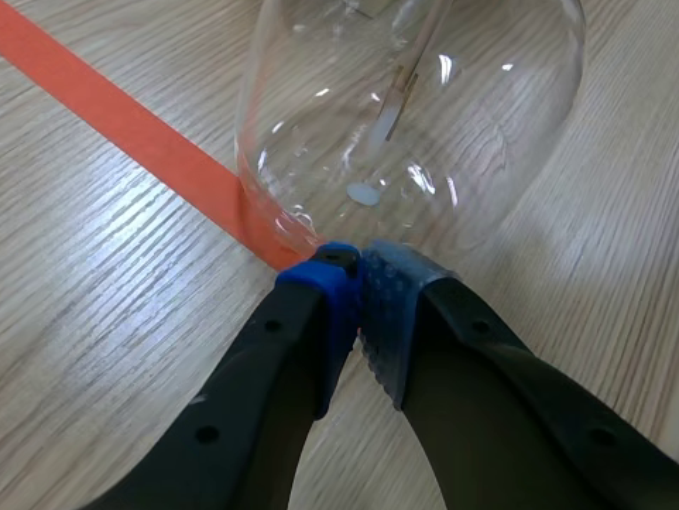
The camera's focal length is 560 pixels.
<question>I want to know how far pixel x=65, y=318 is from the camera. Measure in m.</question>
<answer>0.153 meters</answer>
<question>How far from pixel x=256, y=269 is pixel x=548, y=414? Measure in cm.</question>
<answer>11.9 centimeters</answer>
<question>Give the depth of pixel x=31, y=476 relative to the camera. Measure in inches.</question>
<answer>5.2 inches</answer>
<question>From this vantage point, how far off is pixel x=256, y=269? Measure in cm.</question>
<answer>17.6 centimeters</answer>
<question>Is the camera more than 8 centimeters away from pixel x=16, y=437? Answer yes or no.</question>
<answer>yes</answer>
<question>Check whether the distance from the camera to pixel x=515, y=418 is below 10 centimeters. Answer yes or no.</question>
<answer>yes</answer>
